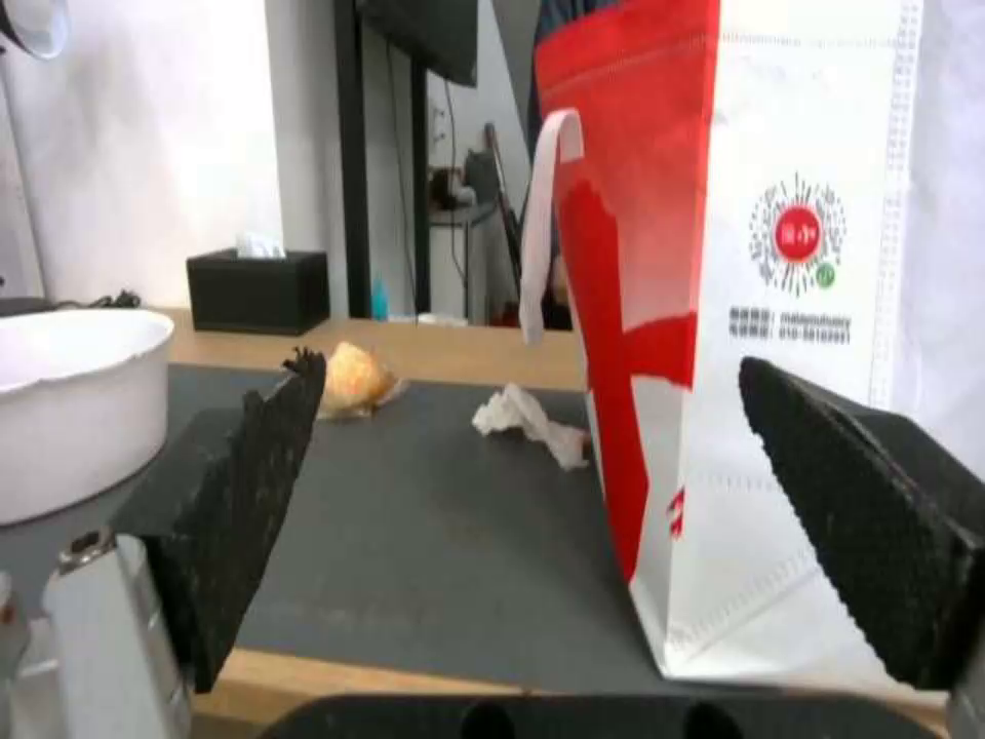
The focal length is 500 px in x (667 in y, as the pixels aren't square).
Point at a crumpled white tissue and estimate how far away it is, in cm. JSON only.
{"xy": [527, 421], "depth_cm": 52.3}
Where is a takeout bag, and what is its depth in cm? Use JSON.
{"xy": [739, 340], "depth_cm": 25.8}
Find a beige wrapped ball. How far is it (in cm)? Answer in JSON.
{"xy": [354, 381], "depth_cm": 56.6}
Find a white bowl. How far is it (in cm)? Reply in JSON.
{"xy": [73, 396], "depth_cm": 39.5}
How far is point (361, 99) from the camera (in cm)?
101.6
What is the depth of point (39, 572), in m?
0.359
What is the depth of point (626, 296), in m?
0.294
